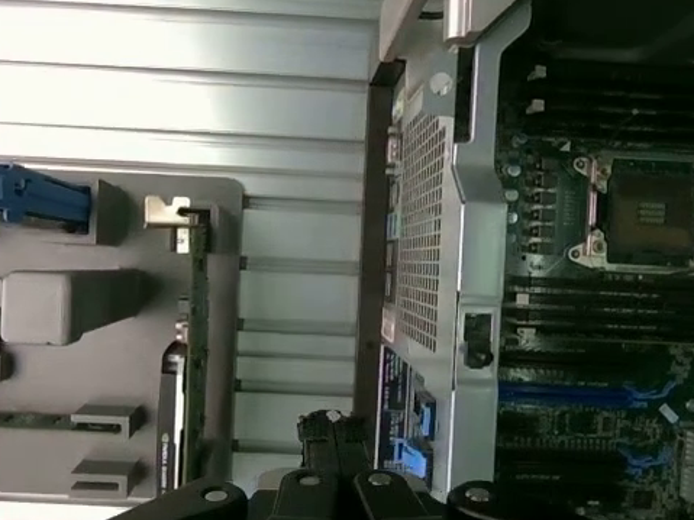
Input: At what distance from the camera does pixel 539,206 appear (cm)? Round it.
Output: 36cm
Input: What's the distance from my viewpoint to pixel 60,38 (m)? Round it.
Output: 0.36m
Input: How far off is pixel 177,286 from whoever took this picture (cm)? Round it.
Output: 36cm
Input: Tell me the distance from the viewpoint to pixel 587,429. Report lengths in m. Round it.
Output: 0.37m
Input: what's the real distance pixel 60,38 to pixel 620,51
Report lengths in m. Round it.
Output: 0.35m
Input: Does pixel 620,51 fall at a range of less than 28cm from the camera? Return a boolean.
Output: false
